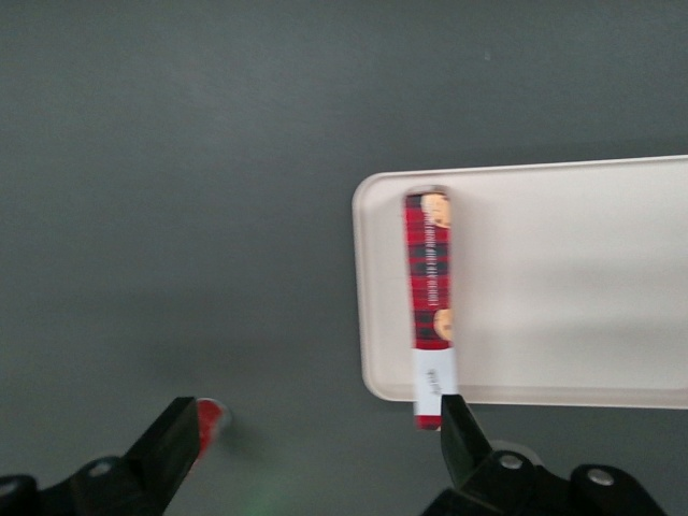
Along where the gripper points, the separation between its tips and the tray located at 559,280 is 0.27 metres.
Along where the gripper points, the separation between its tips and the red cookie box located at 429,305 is 0.22 metres.
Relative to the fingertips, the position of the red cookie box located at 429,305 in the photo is higher.
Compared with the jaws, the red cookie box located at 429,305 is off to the right.
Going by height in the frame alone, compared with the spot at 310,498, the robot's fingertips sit higher.
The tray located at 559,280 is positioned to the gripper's right.
